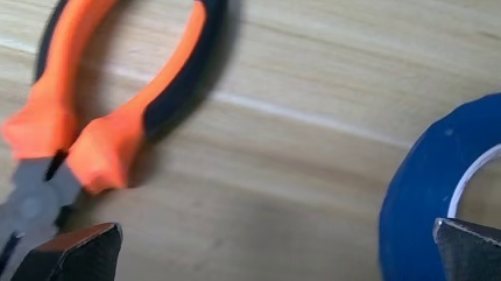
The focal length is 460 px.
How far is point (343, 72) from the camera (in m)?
0.163
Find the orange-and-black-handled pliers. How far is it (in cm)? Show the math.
Position in the image: (60, 167)
Edge pixels: (11, 117), (128, 172)
Apparent size = √((128 - 11)² + (172 - 117)²) = 129 px
Physical size ≈ 4.2 cm
Distance = focal length × physical size / apparent size = 460 × 4.2 / 129 = 15.0 cm
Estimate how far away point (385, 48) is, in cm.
16.6
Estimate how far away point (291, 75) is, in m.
0.162
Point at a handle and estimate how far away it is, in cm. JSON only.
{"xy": [104, 152], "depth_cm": 13.9}
